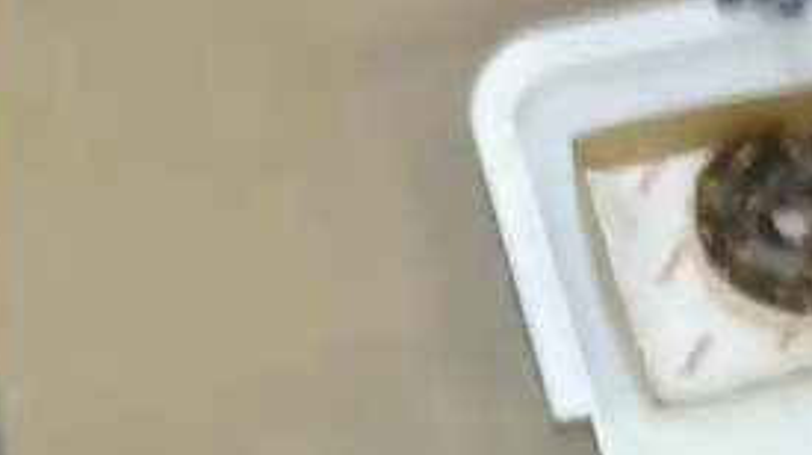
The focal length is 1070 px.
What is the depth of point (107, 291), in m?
0.483
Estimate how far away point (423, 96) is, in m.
0.505
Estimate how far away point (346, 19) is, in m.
0.518
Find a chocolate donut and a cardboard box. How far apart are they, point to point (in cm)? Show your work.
Chocolate donut: at (795, 223), depth ≈ 45.1 cm
Cardboard box: at (704, 344), depth ≈ 46.2 cm
Gap in the image plane ≈ 6.6 cm
Depth gap = 46.2 − 45.1 = 1.1 cm
Total distance = √(gap in the image plane² + depth gap²) = √(6.6² + 1.1²) = 6.7 cm
